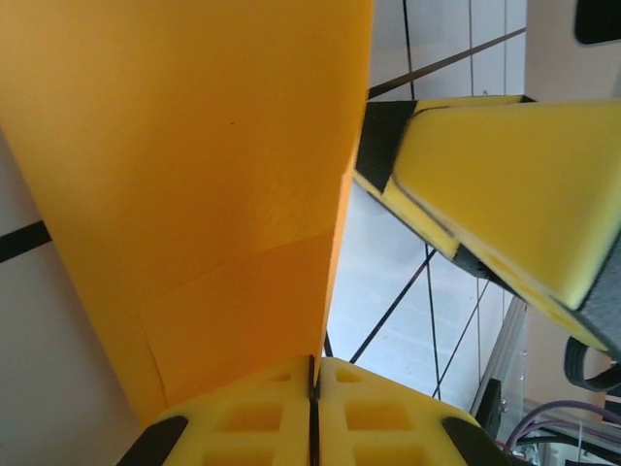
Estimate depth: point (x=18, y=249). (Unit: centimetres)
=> I'd say 6.5 centimetres.
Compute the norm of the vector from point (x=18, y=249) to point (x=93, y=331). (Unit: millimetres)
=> That's roughly 21 millimetres.
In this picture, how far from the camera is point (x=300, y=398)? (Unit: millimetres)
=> Point (x=300, y=398) sits about 69 millimetres away.
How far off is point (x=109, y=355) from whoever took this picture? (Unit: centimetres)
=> I'd estimate 8.0 centimetres.
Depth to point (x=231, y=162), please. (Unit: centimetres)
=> Around 9.9 centimetres.
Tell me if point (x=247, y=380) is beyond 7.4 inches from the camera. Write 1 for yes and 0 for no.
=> 0
